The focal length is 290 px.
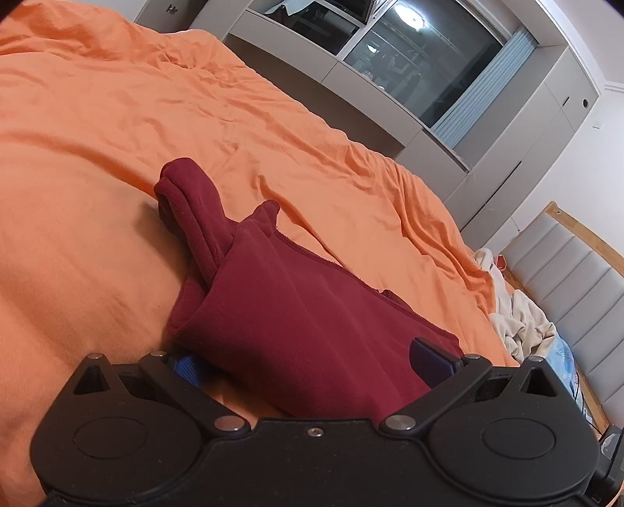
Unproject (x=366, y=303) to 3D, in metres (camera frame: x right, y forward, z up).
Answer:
(0.060, 0.352, -0.042)

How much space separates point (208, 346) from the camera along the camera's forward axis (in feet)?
0.355

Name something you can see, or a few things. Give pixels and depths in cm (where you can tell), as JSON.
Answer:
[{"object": "orange bed sheet", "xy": [117, 117], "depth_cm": 31.4}, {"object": "grey padded headboard", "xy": [577, 281]}, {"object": "dark red garment", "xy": [296, 332]}]

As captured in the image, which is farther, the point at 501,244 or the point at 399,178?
the point at 501,244

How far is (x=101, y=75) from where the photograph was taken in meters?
0.349

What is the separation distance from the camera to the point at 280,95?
979 mm

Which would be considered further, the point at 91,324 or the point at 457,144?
the point at 457,144

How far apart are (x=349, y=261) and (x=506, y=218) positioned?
2.058 m

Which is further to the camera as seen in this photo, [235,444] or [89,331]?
[89,331]

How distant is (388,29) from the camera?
188.4cm

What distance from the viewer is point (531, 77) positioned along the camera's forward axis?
1.440m

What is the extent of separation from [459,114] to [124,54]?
90.57 inches

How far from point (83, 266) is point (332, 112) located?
6.227ft

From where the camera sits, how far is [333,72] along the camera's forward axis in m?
1.459

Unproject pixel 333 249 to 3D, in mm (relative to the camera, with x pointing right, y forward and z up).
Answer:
(25, 452, 30)

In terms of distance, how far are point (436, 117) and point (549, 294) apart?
1.847m

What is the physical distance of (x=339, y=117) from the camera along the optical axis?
1.707m

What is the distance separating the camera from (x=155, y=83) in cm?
47.6
